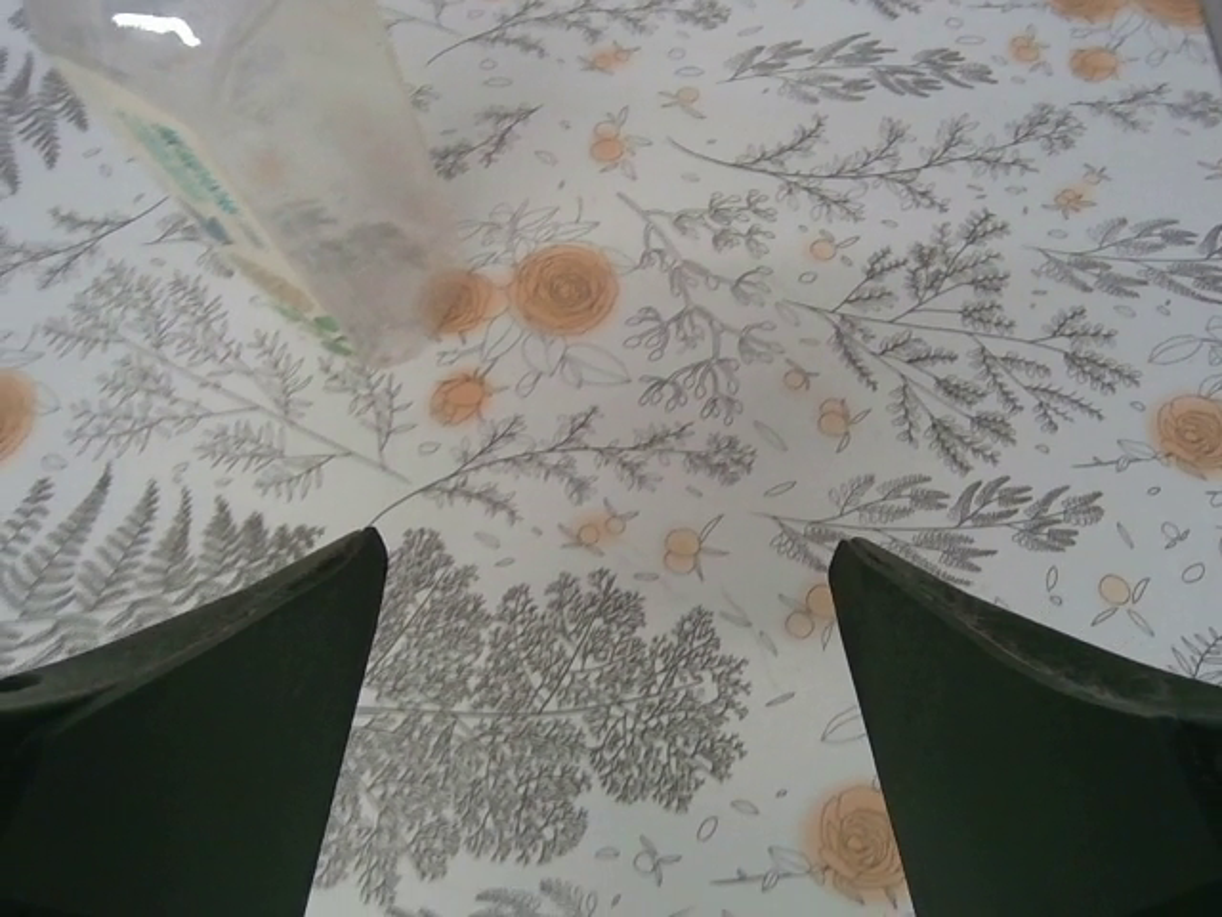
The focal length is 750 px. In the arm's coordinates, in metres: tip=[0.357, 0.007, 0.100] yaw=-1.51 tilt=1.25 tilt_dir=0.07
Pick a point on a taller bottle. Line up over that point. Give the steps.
Taller bottle: pixel (270, 174)
Spot straight below the gripper: (625, 627)
Error right in the image ≈ -0.080 m
Error up in the image ≈ 0.090 m
Image right, in the arm's axes = (cos(yaw), sin(yaw)) = (cos(-1.51), sin(-1.51)) = (0.061, -0.998)
Image up, in the arm's axes = (-sin(yaw), cos(yaw)) = (0.998, 0.061)
Move = error right × image right + error up × image up = -0.080 × (0.061, -0.998) + 0.090 × (0.998, 0.061) = (0.085, 0.085) m
New position = tip + move = (0.357, 0.007) + (0.085, 0.085) = (0.442, 0.092) m
Distance to move = √(0.085² + 0.085²) = 0.120 m
Already lined up (within 0.02 m)? 0.120 ≥ 0.02, so no
